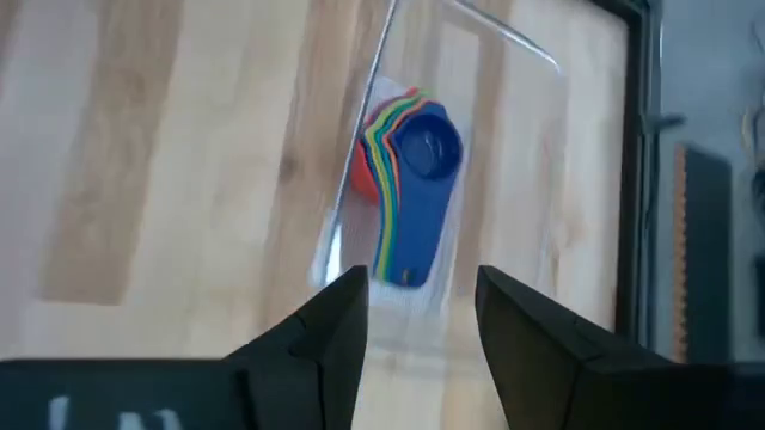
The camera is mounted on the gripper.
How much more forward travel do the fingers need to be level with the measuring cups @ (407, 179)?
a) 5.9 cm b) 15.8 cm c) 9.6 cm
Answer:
b
